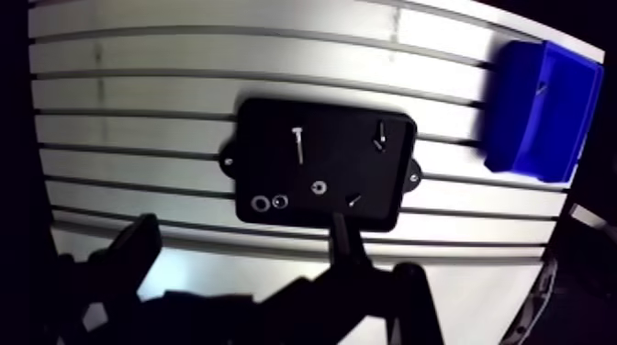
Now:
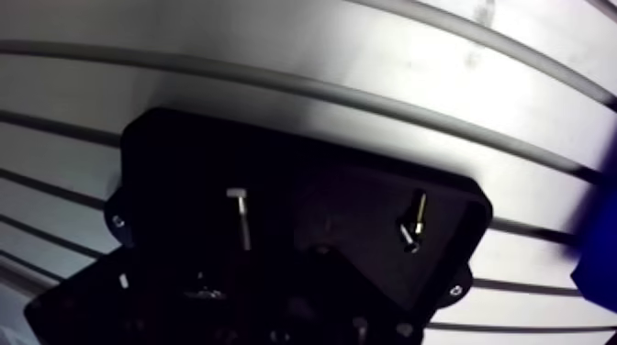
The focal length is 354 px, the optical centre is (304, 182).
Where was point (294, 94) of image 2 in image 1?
[316, 85]
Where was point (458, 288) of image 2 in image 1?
[415, 176]
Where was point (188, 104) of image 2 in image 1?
[267, 94]
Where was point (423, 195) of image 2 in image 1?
[381, 122]
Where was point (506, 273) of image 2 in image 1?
[444, 169]
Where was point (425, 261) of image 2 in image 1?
[392, 162]
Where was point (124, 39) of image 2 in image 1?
[232, 66]
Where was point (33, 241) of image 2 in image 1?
[154, 197]
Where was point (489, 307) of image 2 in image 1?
[442, 195]
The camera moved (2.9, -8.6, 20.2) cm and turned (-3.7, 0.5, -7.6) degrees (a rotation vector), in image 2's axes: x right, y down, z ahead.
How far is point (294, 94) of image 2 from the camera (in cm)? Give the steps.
In image 1: (316, 85)
Lens distortion: small
With the camera's turn undone = (316, 85) rotated by (3.7, -0.5, 7.6) degrees = (328, 62)
Parallax in x = 328 - 294 = 34 px
Pixels from centre = 328 - 304 = 24 px
Depth = (focal length * move right - pixels from centre * move ahead) / parallax = (354 * 2.9 - 24 * 20.2) / 34 = (1026.6 - 484.8) / 34 = 541.8 / 34 = 15.9 cm
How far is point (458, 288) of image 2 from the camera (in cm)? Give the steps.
In image 1: (415, 176)
Lens distortion: too large to triangulate
Depth: about 21.0 cm
